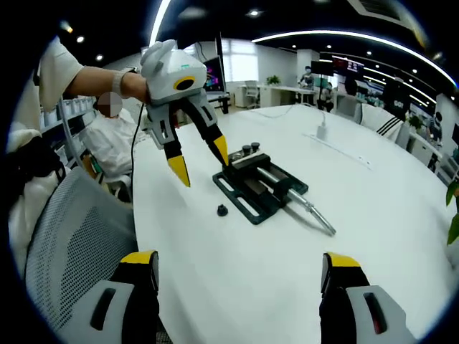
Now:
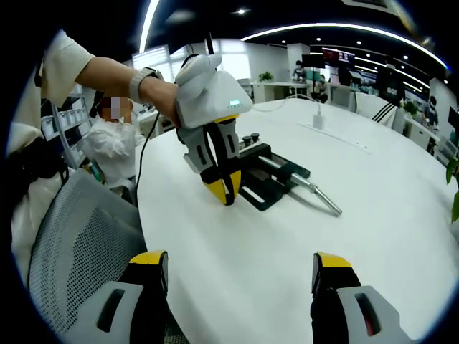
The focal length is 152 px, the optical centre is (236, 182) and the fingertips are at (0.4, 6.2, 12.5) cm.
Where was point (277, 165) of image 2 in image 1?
[275, 179]
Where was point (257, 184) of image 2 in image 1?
[252, 197]
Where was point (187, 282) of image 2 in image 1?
[178, 286]
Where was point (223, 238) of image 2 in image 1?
[215, 248]
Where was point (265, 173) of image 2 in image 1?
[261, 186]
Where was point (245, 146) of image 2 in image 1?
[244, 156]
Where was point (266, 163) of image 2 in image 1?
[264, 176]
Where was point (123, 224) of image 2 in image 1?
[117, 225]
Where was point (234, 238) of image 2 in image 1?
[226, 249]
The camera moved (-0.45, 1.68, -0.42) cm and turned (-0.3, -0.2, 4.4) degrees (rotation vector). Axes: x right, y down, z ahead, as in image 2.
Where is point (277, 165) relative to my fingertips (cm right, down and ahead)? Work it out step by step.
Match in image 1: (275, 179)
Lens distortion: small
With the camera's turn undone = (275, 179) rotated by (0.3, 0.2, -4.4) degrees = (275, 175)
Parallax in y = 175 - 165 = 10 px
Pixels from centre = 175 - 182 = -7 px
Depth = (focal length * move down - pixels from centre * move ahead) / parallax = (152 * 1.68 - (-7) * (-0.42)) / 10 = (255.36 - 2.94) / 10 = 252.42 / 10 = 25.2 cm
Right of the camera ~ 6.9 cm
Down from the camera ~ -3.0 cm
Offset = (right, down, depth) - fingertips = (6.9, -3.0, 25.2) - (0.4, 6.2, 12.5) = (6.5, -9.2, 12.7) cm
Between the fingers? no
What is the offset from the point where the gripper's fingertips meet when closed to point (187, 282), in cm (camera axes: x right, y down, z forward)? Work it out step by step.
Match in image 1: (178, 286)
Lens distortion: too large to triangulate
Estimated depth ~ 15.1 cm
Right of the camera ~ -6.0 cm
Down from the camera ~ 12.3 cm
Offset = (right, down, depth) - fingertips = (-6.0, 12.3, 15.1) - (0.4, 6.2, 12.5) = (-6.4, 6.1, 2.6) cm
Between the fingers? no
